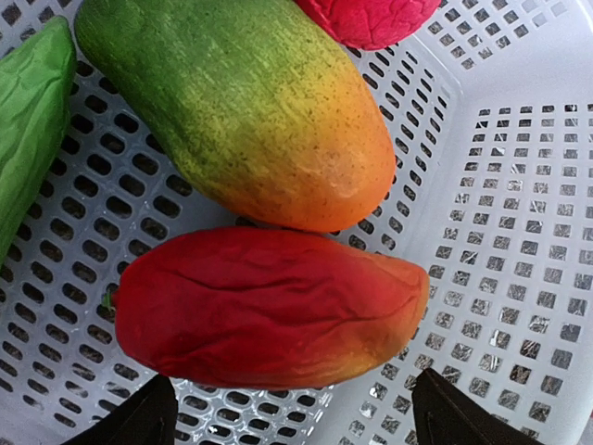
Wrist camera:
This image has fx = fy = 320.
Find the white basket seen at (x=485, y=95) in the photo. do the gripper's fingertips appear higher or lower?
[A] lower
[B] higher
A

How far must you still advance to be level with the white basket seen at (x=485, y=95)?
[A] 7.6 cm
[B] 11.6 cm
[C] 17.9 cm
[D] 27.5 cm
B

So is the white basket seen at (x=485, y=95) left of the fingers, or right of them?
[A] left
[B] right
B

